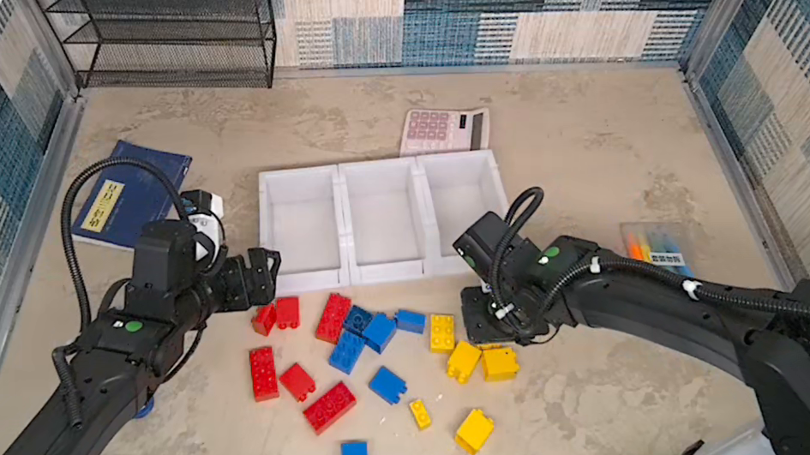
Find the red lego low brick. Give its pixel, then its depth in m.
(338, 399), 0.839 m
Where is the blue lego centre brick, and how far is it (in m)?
(388, 386), 0.862 m
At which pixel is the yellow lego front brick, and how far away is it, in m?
(477, 427), 0.807 m
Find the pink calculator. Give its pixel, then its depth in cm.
(426, 129), 112.0 cm
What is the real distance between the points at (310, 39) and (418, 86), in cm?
21.9
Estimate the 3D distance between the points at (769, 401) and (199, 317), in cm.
52.8
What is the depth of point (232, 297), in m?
0.759
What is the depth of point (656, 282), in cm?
55.9
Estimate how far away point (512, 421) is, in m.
0.836
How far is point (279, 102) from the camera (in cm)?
118.9
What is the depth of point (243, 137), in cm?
114.3
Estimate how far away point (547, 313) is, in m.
0.628
